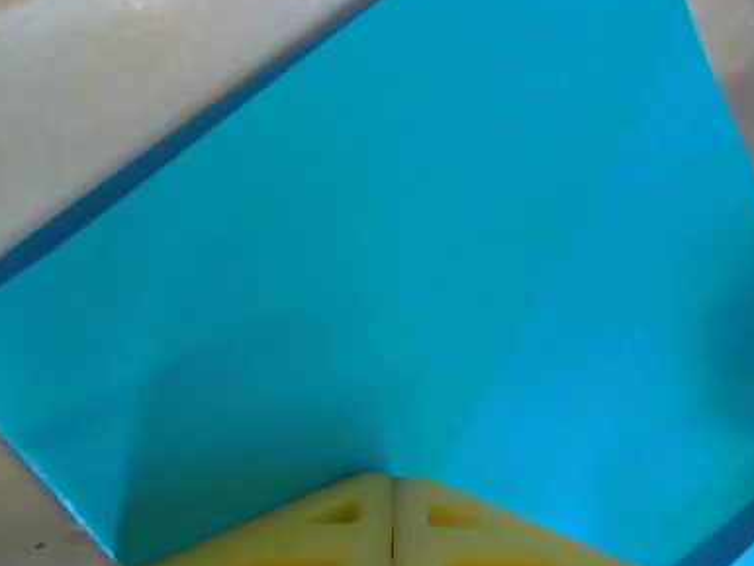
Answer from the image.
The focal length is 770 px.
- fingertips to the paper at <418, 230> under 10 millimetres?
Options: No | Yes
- No
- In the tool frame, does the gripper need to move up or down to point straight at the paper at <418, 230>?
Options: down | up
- up
